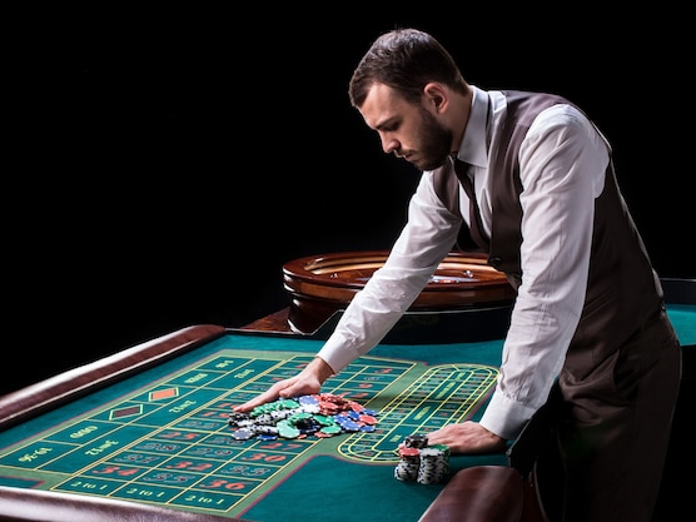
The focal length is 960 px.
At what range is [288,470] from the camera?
202 cm

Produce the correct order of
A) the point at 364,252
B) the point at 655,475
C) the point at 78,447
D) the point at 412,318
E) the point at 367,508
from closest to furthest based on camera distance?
the point at 367,508
the point at 78,447
the point at 655,475
the point at 412,318
the point at 364,252

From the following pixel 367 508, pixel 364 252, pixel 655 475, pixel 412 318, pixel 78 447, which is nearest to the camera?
pixel 367 508

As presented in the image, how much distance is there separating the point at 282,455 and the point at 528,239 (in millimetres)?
750

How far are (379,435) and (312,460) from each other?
24cm

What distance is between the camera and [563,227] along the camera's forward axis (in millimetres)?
2188

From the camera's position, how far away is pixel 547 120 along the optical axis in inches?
90.0

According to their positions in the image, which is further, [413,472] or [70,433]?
[70,433]

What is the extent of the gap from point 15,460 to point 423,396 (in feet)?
3.49

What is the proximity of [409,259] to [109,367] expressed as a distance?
3.06 ft

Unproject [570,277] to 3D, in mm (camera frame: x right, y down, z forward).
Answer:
(509, 37, 2206)

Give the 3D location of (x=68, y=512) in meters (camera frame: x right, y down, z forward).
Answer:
(-0.51, 0.46, 1.75)

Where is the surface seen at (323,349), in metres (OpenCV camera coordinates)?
(-0.07, 0.25, 2.74)

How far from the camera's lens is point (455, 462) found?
80.9 inches

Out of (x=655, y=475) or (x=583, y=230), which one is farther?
(x=655, y=475)

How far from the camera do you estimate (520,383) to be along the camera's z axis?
216cm

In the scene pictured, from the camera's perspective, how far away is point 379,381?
2.81m

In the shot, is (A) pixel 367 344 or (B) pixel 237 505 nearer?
(B) pixel 237 505

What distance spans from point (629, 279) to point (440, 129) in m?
0.61

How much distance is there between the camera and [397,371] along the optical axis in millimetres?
2943

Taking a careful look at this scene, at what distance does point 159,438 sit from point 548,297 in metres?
0.96

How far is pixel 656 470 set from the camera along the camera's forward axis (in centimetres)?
265

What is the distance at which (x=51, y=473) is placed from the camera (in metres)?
2.03
